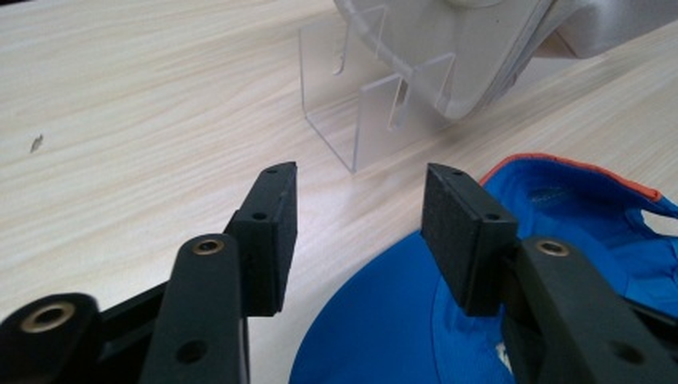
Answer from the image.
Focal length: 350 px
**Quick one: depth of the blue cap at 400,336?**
Roughly 14.9 centimeters.

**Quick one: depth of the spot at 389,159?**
Roughly 23.8 centimeters.

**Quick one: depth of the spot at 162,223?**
Roughly 20.1 centimeters.

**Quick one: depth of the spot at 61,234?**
Roughly 19.4 centimeters.

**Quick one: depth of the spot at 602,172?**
Roughly 18.4 centimeters.

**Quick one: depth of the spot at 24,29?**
Roughly 31.3 centimeters.

